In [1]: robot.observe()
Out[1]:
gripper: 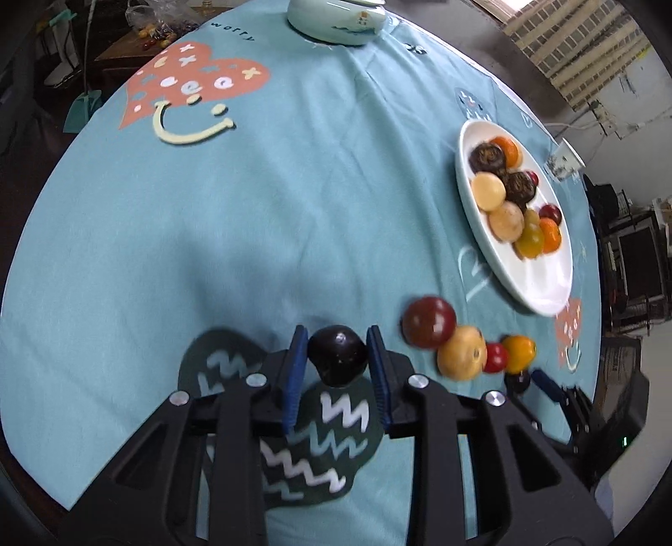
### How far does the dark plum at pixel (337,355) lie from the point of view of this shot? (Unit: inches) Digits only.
4.6

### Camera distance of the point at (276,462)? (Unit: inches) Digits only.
4.9

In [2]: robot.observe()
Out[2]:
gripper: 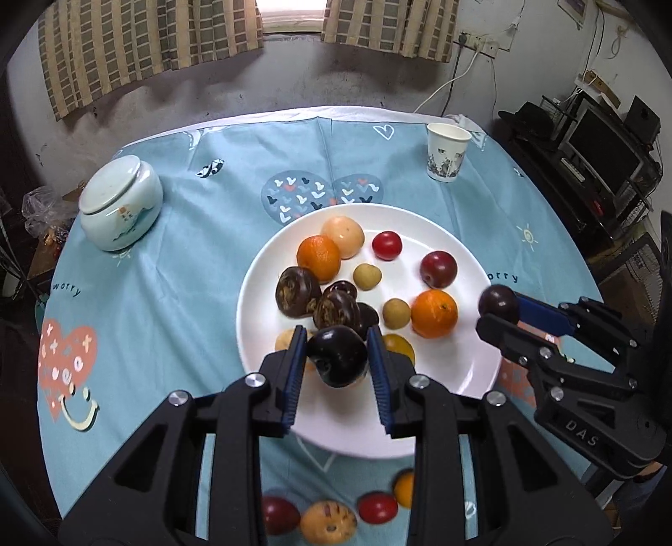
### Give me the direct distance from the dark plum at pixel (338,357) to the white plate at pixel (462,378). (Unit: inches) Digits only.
6.4

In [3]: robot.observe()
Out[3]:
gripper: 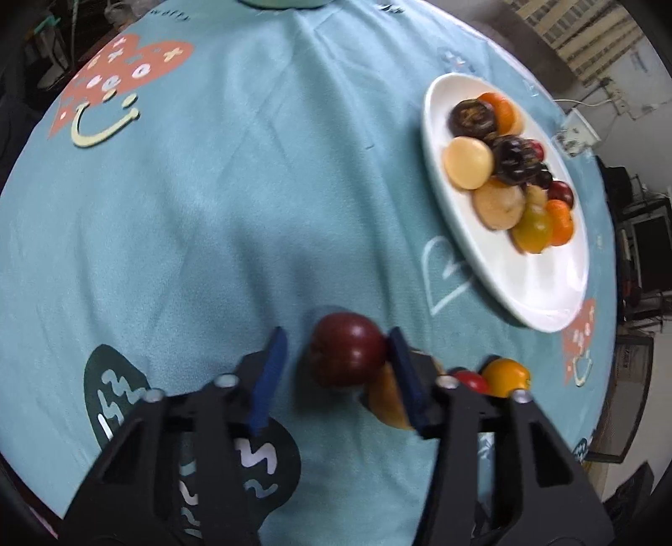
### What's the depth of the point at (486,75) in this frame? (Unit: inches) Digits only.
9.9

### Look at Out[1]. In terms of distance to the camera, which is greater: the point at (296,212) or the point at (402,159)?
point at (402,159)

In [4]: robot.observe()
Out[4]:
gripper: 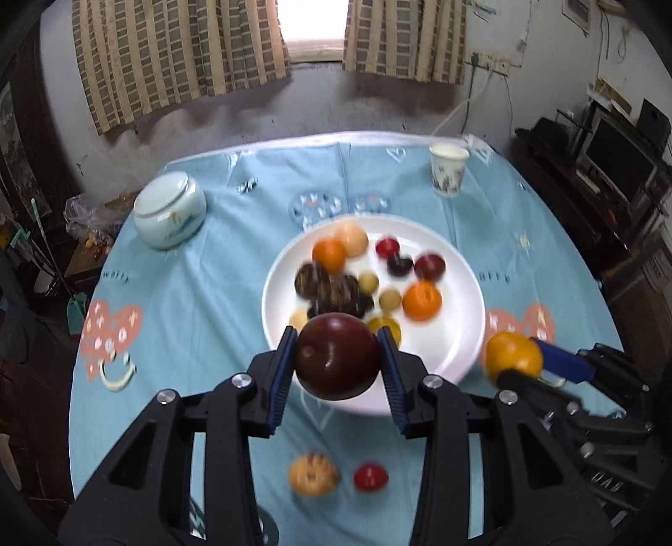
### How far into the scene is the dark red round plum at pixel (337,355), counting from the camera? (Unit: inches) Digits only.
3.9

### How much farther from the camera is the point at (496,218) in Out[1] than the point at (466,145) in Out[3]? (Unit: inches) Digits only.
2.9

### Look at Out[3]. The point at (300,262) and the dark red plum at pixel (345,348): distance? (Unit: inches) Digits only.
2.1

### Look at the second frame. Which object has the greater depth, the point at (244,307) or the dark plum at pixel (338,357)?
point at (244,307)

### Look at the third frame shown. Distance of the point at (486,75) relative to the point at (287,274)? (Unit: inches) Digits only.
15.6

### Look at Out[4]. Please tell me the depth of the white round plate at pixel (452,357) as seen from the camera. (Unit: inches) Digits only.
9.7

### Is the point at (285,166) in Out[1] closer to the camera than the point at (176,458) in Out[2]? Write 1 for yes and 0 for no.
0

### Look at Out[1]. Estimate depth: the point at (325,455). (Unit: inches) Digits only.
5.2

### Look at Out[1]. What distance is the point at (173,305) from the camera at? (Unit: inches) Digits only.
5.2

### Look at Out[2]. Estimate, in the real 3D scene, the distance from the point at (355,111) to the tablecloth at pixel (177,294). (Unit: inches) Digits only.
18.3

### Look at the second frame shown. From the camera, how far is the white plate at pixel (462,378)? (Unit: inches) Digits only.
8.2

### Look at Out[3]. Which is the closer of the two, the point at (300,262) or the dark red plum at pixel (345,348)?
dark red plum at pixel (345,348)

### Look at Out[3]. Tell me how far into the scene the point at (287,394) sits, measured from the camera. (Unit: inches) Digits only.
4.8

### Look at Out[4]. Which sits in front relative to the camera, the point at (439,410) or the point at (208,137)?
point at (439,410)

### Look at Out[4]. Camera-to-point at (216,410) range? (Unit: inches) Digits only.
2.4

